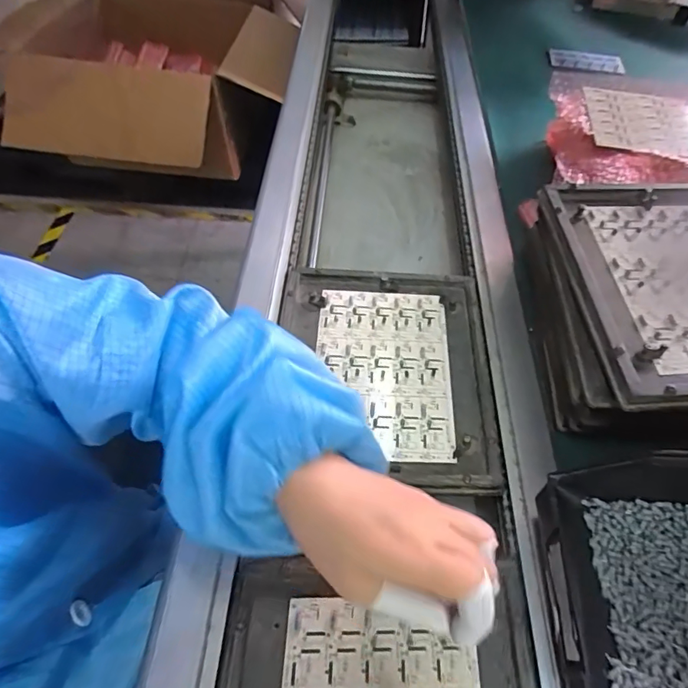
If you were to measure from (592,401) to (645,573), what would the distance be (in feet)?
0.410

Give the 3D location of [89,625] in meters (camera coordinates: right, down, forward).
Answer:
(-0.191, 0.217, 0.370)

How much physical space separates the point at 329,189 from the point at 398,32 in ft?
2.698

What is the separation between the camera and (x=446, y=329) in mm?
473

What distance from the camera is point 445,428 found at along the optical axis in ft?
1.314

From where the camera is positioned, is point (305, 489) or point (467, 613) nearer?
point (467, 613)

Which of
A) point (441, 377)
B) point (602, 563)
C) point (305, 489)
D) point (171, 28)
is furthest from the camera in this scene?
point (171, 28)

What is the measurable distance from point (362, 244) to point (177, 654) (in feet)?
1.955

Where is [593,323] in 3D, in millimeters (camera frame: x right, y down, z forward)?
(201, -16, 345)

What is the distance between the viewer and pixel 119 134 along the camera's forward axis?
1538mm

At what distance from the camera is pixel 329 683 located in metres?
0.295

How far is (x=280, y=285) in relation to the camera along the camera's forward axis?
52.8 centimetres

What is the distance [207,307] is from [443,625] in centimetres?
27.2

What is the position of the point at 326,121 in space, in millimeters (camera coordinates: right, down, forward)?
(-24, -428, 927)

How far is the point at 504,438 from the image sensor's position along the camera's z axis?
1.278 ft

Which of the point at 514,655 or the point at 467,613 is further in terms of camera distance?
the point at 514,655

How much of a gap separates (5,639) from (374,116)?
3.210ft

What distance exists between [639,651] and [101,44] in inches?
86.06

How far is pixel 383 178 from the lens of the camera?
2.694 ft

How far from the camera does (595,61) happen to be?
801 millimetres

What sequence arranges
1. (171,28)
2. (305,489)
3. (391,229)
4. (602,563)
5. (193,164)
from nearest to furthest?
(305,489) < (602,563) < (391,229) < (193,164) < (171,28)

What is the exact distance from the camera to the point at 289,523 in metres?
0.259

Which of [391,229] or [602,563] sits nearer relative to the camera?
[602,563]
